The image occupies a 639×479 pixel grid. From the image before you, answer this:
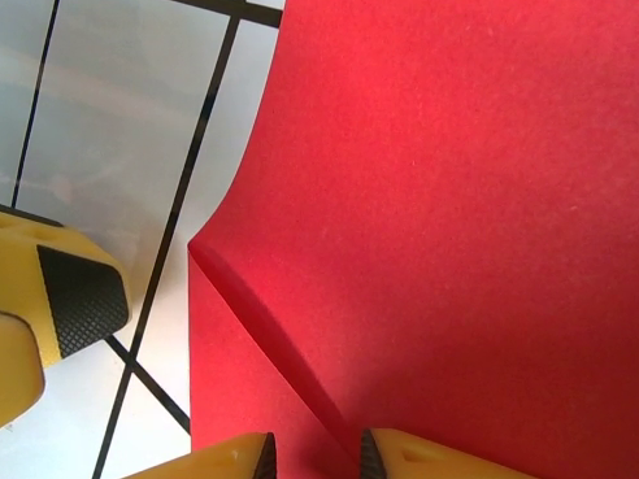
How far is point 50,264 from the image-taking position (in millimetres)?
122

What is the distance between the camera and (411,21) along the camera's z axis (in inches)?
3.60

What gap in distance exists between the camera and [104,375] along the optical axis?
0.509ft

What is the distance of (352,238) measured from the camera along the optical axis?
0.10 meters

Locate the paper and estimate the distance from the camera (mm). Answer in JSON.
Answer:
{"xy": [479, 173], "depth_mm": 83}

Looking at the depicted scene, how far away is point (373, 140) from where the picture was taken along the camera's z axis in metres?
0.10

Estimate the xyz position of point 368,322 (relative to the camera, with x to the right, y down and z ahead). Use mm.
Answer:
(9, 15, 93)

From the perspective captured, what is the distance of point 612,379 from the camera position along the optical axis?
2.75 inches

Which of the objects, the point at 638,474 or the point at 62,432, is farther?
the point at 62,432

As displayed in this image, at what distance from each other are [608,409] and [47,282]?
119mm

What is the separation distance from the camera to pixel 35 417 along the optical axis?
0.602ft

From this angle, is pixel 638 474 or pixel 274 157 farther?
pixel 274 157

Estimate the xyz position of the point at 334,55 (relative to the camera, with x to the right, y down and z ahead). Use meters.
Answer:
(0.003, -0.036, 0.102)

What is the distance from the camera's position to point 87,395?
161 millimetres

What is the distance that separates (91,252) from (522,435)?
107 mm

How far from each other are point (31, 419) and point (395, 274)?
16.6cm

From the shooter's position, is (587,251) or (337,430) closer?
(587,251)

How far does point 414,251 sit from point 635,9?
0.150ft
